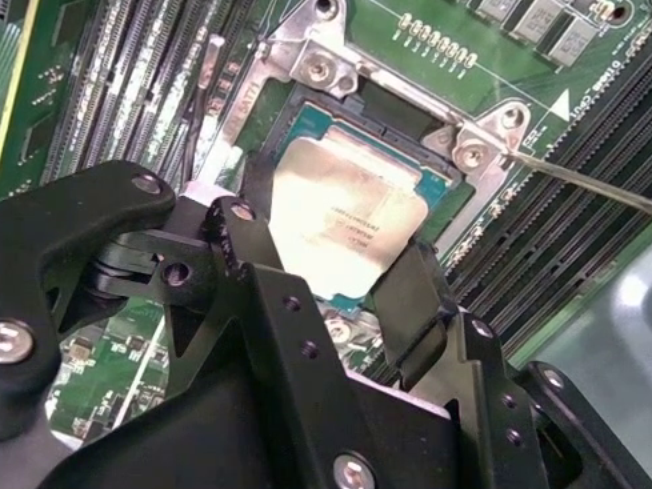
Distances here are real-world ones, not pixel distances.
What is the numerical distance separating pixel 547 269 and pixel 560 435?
0.245 feet

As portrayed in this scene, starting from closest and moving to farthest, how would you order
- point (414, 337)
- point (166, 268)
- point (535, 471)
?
point (535, 471), point (166, 268), point (414, 337)

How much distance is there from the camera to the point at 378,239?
15.3 cm

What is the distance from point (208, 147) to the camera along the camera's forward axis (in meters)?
0.14

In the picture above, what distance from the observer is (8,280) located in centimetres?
6.6

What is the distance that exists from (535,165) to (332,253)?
0.06 m

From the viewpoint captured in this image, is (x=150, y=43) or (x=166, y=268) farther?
(x=150, y=43)

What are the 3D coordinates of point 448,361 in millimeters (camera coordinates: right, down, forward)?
(26, 25, 111)

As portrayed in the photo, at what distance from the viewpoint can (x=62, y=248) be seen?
3.04 inches

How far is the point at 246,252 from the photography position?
9.9 centimetres

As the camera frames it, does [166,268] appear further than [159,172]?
No

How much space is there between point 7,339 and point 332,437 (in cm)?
4.0

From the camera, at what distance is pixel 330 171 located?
13.8 cm

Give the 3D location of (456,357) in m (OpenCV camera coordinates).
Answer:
(0.027, 0.023, 0.109)

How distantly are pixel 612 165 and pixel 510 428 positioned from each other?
0.309 ft

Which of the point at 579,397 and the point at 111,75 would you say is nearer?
the point at 579,397

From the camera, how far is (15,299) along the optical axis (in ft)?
0.21

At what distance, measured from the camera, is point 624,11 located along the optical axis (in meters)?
0.13

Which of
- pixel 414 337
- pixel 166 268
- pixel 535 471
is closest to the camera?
pixel 535 471

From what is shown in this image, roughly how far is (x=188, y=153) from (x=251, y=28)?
38 millimetres

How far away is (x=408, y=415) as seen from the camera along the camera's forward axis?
87 millimetres

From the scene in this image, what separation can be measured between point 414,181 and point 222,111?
54mm

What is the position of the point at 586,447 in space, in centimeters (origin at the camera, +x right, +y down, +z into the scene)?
(4.9, 3.8, 10.0)
